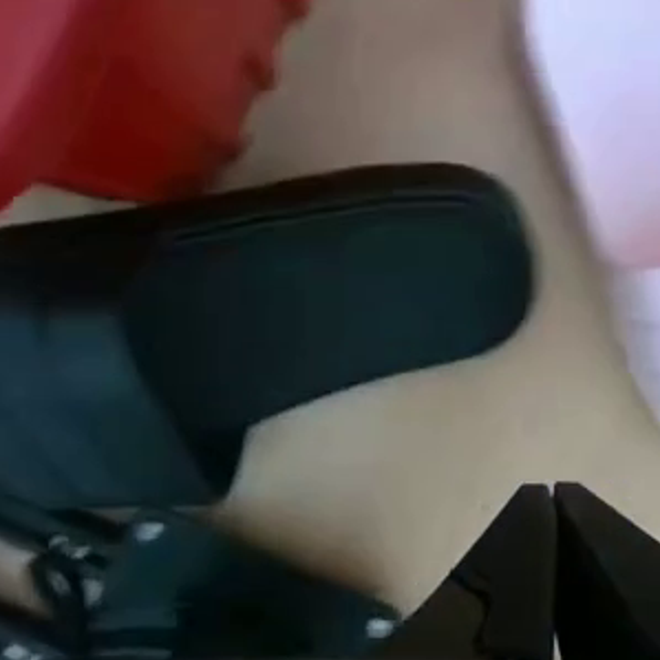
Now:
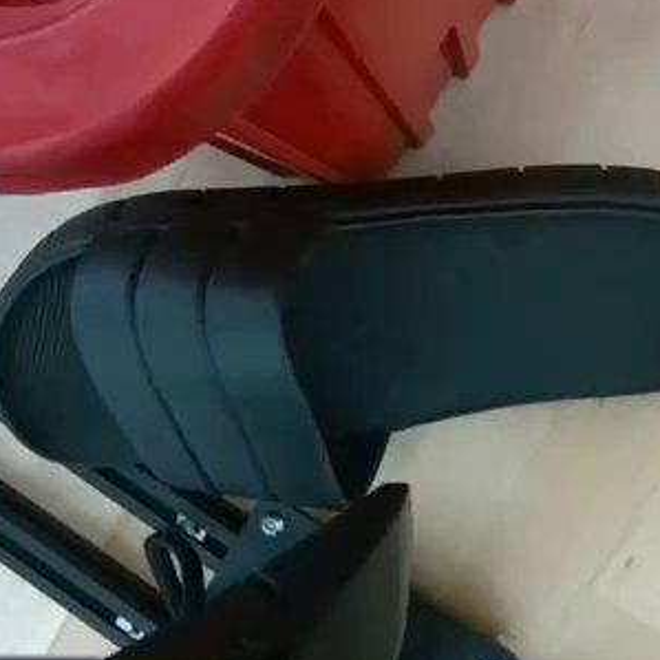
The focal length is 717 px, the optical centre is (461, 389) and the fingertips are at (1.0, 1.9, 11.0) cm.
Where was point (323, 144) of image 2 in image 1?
[139, 172]
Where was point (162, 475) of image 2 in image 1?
[29, 498]
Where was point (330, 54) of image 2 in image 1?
[129, 96]
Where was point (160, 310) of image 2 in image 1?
[0, 341]
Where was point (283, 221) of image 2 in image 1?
[112, 247]
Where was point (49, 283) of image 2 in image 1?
out of view
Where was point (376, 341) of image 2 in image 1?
[219, 343]
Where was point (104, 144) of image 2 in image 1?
out of view
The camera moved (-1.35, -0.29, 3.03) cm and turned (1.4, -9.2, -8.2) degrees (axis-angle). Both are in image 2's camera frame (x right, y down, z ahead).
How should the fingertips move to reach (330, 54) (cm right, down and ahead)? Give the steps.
In image 1: (129, 96)
Lens distortion: small
Without the rotation = (129, 96) rotated by (-1.4, 9.2, 8.2) degrees = (302, 98)
Parallax in y = 98 - 54 = 44 px
Pixels from centre = 98 - 389 = -291 px
Depth = (focal length * move down - pixels from centre * move ahead) / parallax = (717 * (-0.29) - (-291) * 3.03) / 44 = (-207.93 - (-881.73)) / 44 = 673.8 / 44 = 15.3 cm
Right of the camera = (x - centre x) * depth / focal length = (330 - 461) * 15.3 / 717 = -2.8 cm
Down from the camera = (y - centre y) * depth / focal length = (54 - 389) * 15.3 / 717 = -7.1 cm
Offset = (right, down, depth) - fingertips = (-2.8, -7.1, 15.3) - (1.0, 1.9, 11.0) = (-3.8, -9.0, 4.3) cm
Would closing now pinch that exact spot? no
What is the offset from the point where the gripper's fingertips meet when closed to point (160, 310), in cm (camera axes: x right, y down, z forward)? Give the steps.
In image 1: (0, 341)
Lens distortion: small
Without the rotation = (0, 341) rotated by (-1.4, 9.2, 8.2) degrees = (158, 310)
Parallax in x = 158 - 160 = -2 px, too small to triangulate
Depth by eye ≈ 19.8 cm
Right of the camera = (x - centre x) * depth / focal length = (160 - 461) * 19.8 / 717 = -8.3 cm
Down from the camera = (y - centre y) * depth / focal length = (310 - 389) * 19.8 / 717 = -2.2 cm
Offset = (right, down, depth) - fingertips = (-8.3, -2.2, 19.8) - (1.0, 1.9, 11.0) = (-9.3, -4.1, 8.8) cm
Would closing now pinch that exact spot? no
